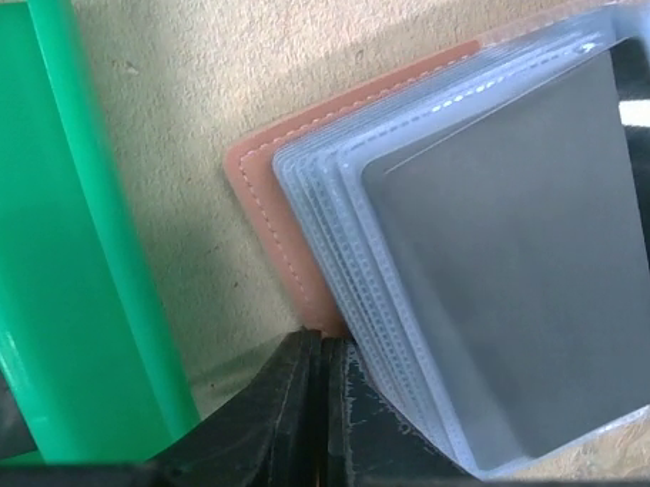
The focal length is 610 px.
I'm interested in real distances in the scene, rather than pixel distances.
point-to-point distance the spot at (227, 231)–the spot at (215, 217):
0.4 cm
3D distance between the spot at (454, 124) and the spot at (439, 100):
0.5 cm
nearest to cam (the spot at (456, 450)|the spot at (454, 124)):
the spot at (454, 124)
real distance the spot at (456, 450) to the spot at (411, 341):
3.1 cm
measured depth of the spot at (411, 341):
13.0 cm
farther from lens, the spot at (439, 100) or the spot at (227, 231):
the spot at (227, 231)
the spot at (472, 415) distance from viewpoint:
13.8 cm
